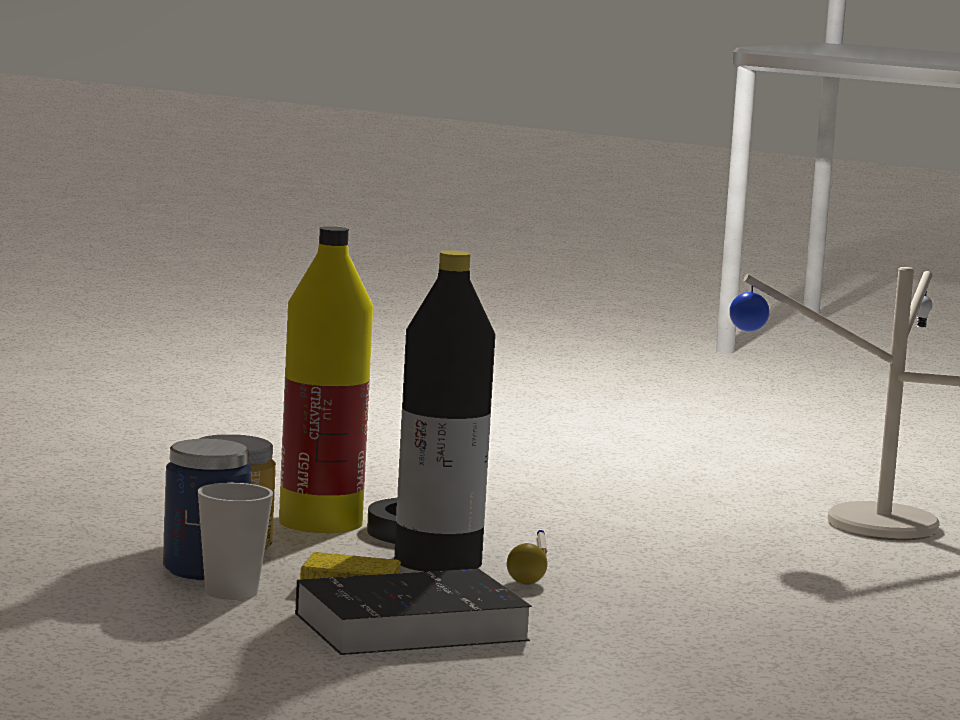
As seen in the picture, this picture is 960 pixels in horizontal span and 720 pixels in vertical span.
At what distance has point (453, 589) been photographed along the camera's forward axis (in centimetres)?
215.2

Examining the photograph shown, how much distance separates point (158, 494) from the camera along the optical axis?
2561 millimetres

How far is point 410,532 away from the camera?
2324 millimetres

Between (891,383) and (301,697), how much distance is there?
90.3 cm

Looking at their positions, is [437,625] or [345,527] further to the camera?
[345,527]

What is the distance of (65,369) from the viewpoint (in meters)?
3.196

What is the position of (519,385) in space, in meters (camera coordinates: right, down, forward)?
(0.054, 0.035, 3.266)

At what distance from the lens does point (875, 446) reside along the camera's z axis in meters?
3.008

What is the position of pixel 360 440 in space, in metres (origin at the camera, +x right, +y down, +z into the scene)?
(-0.123, 0.083, 2.447)

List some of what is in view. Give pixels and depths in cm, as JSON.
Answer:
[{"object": "bottle", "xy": [326, 393], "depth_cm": 241.5}, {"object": "ball", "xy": [527, 563], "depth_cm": 227.8}]

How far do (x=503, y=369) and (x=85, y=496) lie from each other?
3.161 ft

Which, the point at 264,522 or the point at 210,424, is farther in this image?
the point at 210,424

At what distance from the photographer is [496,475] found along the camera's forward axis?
2.737 m

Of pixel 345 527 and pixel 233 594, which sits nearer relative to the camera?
pixel 233 594

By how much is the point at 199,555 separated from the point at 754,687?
0.552 m

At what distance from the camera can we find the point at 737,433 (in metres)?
3.038

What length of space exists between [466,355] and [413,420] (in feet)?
0.278

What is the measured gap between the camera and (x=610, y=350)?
3.570 m
